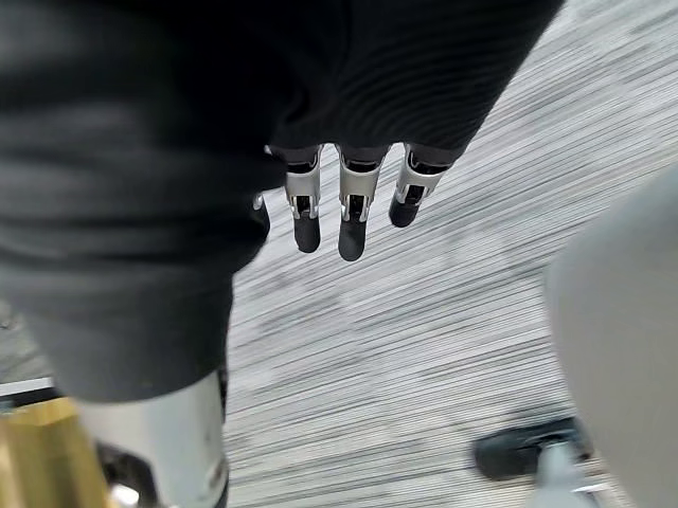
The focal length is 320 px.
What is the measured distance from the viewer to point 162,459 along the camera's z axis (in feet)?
0.197

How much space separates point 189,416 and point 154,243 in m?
0.034

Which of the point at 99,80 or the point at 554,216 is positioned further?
the point at 554,216

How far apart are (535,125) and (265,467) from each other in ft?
2.624

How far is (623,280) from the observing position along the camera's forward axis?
14.2cm

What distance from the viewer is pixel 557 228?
1.554 feet

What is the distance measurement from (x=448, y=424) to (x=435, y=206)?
0.364 meters

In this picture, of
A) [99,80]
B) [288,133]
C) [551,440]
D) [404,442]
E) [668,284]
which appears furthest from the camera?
[404,442]

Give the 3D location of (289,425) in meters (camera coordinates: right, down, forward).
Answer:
(-0.079, 0.322, 0.647)

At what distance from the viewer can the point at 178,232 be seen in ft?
0.161

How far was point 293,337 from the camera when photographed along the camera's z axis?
655 mm

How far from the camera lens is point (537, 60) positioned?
0.500 meters

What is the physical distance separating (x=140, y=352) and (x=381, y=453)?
616 mm

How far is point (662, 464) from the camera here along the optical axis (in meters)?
0.120

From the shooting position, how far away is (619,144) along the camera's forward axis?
44.9 centimetres

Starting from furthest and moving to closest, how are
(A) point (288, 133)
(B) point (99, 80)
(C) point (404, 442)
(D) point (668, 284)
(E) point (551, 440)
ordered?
(C) point (404, 442) > (E) point (551, 440) > (D) point (668, 284) > (A) point (288, 133) > (B) point (99, 80)

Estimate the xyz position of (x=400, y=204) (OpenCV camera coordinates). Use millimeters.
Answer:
(34, -30, 153)

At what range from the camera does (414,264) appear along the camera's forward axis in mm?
561

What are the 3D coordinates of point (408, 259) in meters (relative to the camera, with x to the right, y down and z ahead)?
(0.141, -0.012, 0.567)

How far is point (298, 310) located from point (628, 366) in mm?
556

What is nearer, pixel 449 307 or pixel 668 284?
pixel 668 284

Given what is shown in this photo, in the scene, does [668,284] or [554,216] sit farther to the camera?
[554,216]

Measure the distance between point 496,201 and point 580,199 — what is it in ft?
0.360
